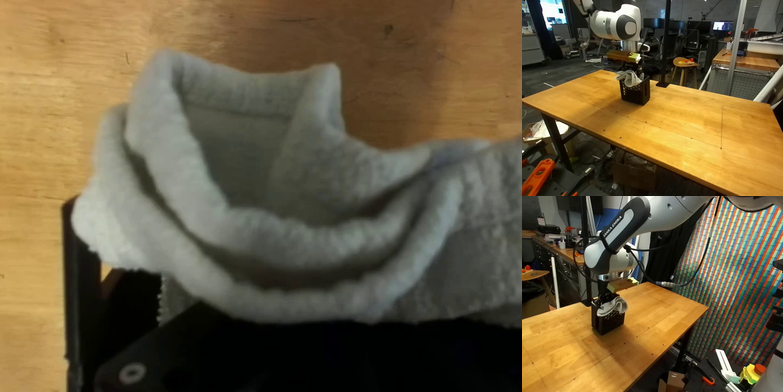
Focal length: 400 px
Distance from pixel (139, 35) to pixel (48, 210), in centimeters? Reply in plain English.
It's about 11.9 centimeters.
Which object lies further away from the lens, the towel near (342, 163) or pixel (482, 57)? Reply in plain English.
I'd go with pixel (482, 57).
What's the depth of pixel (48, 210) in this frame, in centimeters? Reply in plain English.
About 24.5 centimeters from the camera.
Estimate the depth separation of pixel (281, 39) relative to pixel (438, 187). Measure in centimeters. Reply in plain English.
14.6 centimeters farther.
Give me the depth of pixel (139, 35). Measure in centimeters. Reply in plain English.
The depth is 22.0 centimeters.
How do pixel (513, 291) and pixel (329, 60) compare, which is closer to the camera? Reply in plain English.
Pixel (513, 291) is closer.
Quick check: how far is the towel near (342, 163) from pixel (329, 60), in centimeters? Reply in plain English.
My estimate is 16.6 centimeters.
